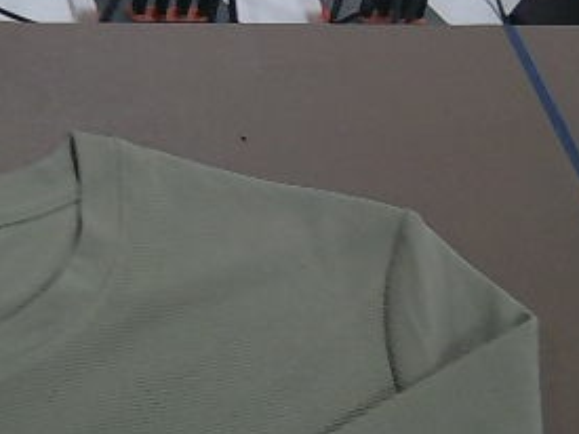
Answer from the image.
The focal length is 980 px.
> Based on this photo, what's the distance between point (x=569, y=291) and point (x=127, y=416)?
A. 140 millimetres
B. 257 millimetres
B.
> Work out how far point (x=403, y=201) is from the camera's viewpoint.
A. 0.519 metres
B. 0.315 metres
A.
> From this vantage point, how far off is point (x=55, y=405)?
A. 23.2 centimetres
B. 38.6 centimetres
B.
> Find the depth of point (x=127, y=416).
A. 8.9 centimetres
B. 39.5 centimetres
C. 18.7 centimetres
B.
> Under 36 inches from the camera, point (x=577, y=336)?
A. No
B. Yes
B.
